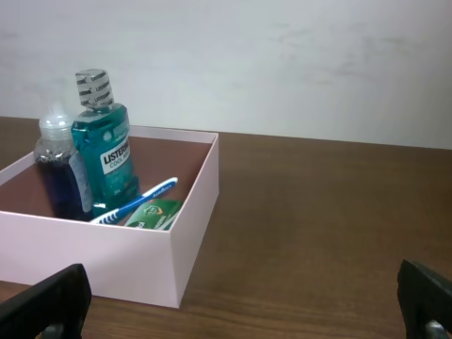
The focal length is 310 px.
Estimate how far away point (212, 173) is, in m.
0.37
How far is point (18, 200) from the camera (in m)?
0.32
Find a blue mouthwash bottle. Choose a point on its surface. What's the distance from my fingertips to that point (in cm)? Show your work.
Where the fingertips would meet: at (234, 280), depth ≈ 9.5 cm
Blue mouthwash bottle: at (101, 125), depth ≈ 32.2 cm
Forward = object depth - fingertip depth = 32.2 - 9.5 = 22.7 cm
Right of the fingertips ≈ -14.2 cm
Down from the fingertips ≈ -8.0 cm
Total distance = √(forward² + right² + down²) = √(22.7² + (-14.2)² + (-8.0)²) = 27.9 cm
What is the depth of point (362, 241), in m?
0.36
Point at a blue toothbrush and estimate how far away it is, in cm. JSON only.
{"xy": [111, 217], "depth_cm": 35.2}
